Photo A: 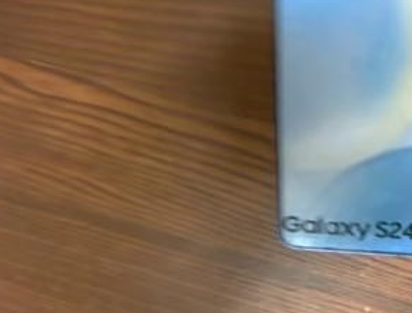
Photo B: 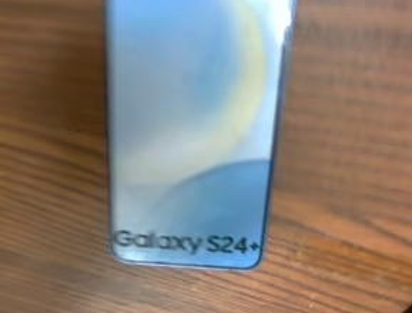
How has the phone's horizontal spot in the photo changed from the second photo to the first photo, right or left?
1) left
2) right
2) right
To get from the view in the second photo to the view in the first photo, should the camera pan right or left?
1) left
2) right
1) left
